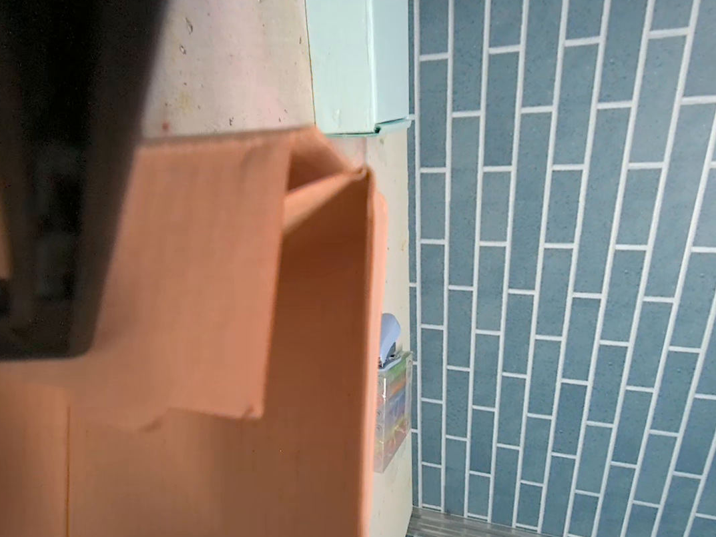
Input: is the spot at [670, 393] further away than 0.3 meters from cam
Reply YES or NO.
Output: YES
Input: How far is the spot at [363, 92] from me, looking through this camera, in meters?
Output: 0.305 meters
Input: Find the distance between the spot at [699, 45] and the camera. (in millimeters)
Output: 506 millimeters
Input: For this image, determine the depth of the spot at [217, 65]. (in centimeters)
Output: 21.3 centimeters
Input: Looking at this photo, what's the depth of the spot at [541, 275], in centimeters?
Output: 62.6 centimeters
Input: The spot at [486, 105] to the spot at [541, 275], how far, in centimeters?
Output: 22.3 centimeters
